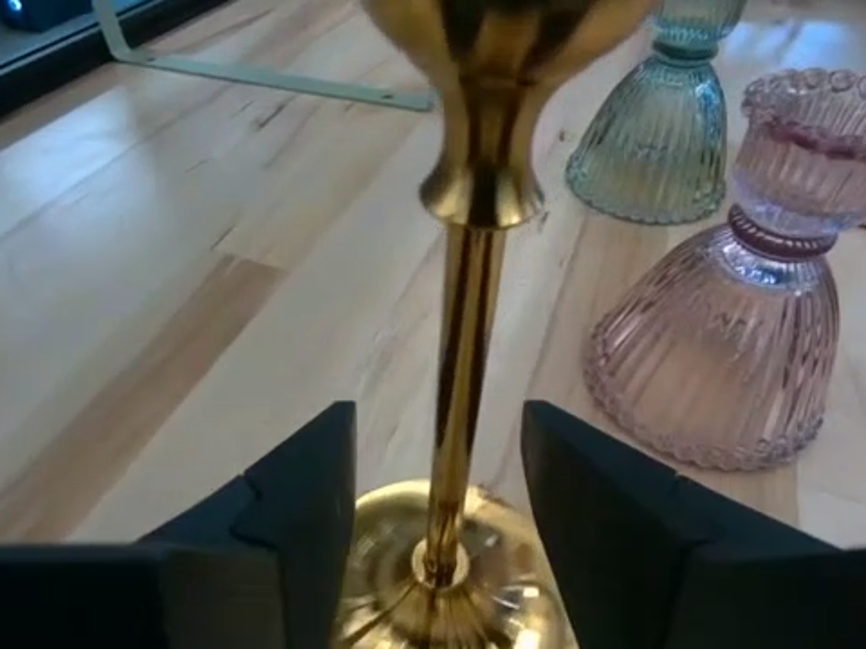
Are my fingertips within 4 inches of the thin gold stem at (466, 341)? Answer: yes
